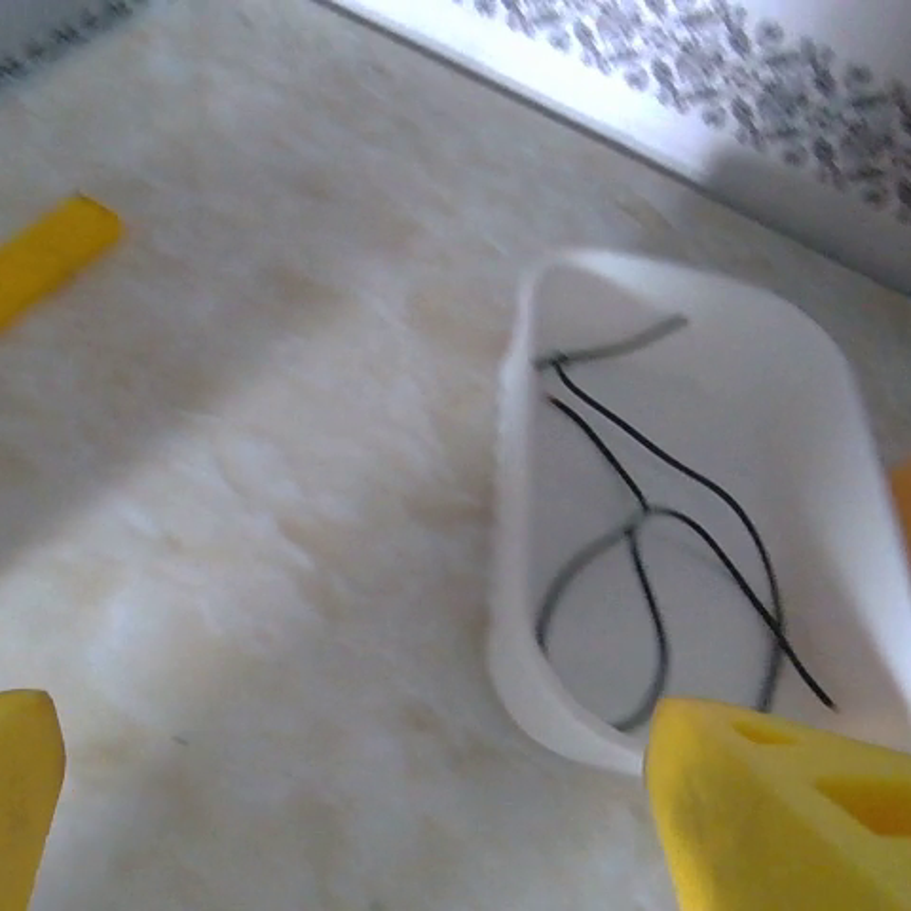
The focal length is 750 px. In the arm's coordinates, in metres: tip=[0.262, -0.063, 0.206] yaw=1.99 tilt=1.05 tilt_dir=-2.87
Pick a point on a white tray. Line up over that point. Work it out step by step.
White tray: pixel (513, 494)
Spot straight below the gripper: (212, 866)
Gap right in the picture ≈ 0.102 m
Gap up in the picture ≈ 0.132 m
Picture right, in the arm's axes = (cos(yaw), sin(yaw)) = (cos(1.99), sin(1.99)) = (-0.407, 0.913)
Picture up, in the arm's axes = (-sin(yaw), cos(yaw)) = (-0.913, -0.407)
Move = gap right × picture right + gap up × picture up = 0.102 × (-0.407, 0.913) + 0.132 × (-0.913, -0.407) = (-0.162, 0.039) m
Goal = tip + move = (0.262, -0.063) + (-0.162, 0.039) = (0.100, -0.024) m
Length of the move = √((-0.162)² + 0.039²) = 0.167 m
Lined up to begin with (within 0.02 m)? 0.167 ≥ 0.02, so no
